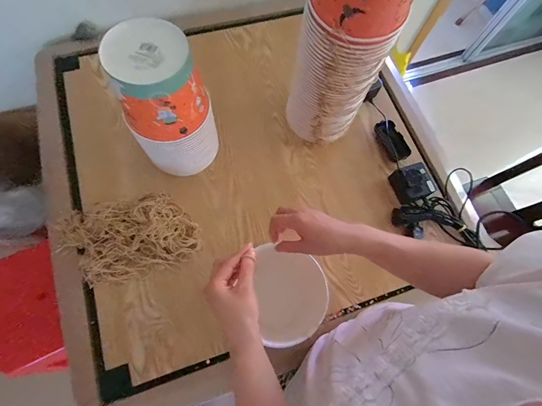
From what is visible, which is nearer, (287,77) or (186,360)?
(186,360)

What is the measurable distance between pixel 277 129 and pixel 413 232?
1.311 ft

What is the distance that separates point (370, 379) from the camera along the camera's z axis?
29.4cm

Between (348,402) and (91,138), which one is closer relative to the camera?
(348,402)

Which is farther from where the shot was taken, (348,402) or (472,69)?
(472,69)

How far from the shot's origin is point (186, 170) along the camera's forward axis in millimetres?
660

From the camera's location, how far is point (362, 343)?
38.7 cm

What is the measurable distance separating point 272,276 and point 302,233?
8.62 inches

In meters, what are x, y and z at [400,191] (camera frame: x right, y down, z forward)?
(0.297, -0.026, 0.674)

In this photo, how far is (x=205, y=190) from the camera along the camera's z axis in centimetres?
71.1

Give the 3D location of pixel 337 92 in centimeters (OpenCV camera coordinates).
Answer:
(12.3, -20.6, 54.7)

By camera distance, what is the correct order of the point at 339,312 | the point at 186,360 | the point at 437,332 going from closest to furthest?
1. the point at 437,332
2. the point at 186,360
3. the point at 339,312

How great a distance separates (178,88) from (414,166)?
20.42 inches

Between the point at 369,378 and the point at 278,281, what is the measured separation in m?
0.33

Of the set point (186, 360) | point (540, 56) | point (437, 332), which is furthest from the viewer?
point (540, 56)

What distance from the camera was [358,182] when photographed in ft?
2.28

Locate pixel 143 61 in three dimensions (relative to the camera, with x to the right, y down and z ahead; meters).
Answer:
(-0.194, -0.216, 0.446)

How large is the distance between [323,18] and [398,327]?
0.43m

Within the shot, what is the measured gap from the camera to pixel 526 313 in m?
0.25

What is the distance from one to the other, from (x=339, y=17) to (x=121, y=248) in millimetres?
554

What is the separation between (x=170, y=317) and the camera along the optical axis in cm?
59.0

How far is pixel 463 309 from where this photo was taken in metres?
0.30

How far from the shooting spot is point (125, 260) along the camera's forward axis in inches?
22.98
